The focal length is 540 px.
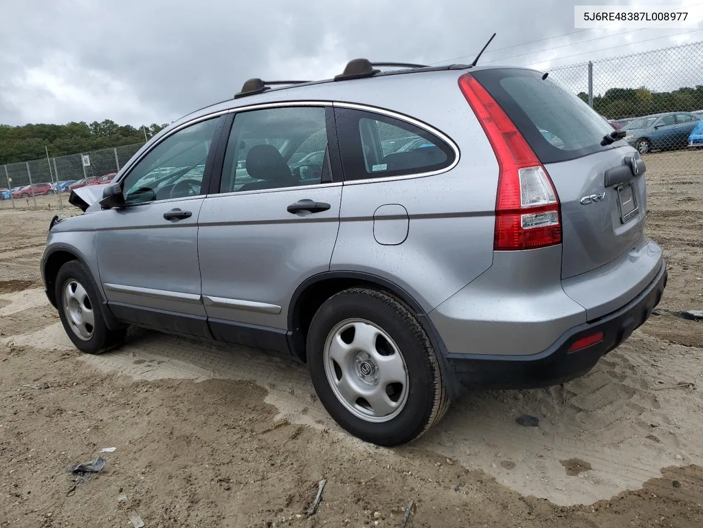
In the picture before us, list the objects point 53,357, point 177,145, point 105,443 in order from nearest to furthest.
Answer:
point 105,443
point 177,145
point 53,357

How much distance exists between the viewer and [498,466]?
2547 millimetres

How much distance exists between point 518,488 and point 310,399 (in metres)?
1.36

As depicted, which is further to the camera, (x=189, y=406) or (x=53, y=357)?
(x=53, y=357)

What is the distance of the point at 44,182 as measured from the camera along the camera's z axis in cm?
2552

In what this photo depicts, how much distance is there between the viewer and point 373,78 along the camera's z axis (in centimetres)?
273

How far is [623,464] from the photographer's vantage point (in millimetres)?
2480

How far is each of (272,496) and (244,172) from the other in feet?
5.73

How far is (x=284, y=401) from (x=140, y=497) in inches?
39.8

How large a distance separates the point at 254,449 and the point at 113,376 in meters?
1.68

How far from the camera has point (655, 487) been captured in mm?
2320

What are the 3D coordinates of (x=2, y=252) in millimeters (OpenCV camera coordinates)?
(-6944, -235, 10773)

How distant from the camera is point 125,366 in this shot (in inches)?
163

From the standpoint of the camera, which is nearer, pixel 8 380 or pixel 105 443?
pixel 105 443

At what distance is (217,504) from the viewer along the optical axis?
2422mm

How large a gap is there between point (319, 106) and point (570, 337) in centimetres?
168

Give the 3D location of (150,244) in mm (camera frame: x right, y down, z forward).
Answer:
(-1329, -129, 3574)

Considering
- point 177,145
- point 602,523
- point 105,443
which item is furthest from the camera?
point 177,145

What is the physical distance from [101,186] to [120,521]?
293cm

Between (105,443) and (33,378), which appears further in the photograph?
(33,378)

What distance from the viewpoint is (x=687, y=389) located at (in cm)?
307

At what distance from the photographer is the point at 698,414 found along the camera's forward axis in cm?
282

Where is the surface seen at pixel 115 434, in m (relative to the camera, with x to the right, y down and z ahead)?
(-1.36, 0.98, 3.11)
